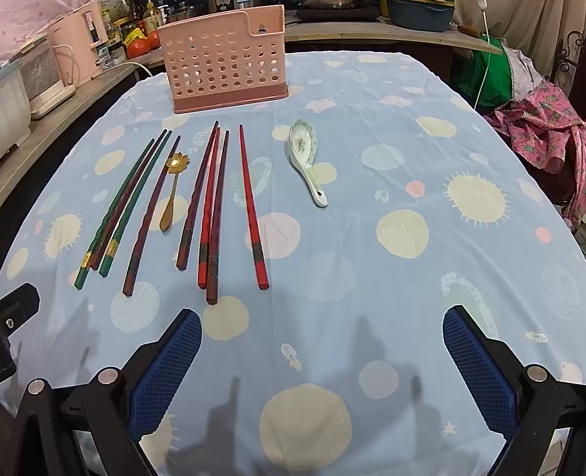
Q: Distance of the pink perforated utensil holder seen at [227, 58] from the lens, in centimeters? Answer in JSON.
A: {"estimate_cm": 36.8}
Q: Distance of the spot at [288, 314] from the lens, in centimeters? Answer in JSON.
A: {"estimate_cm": 19.8}
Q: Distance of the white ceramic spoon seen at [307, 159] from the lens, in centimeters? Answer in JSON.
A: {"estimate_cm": 30.7}
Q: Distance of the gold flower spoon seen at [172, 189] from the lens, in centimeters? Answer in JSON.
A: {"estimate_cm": 30.1}
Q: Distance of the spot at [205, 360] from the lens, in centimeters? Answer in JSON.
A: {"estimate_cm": 17.9}
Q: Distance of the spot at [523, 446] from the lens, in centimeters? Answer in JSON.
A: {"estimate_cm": 3.7}
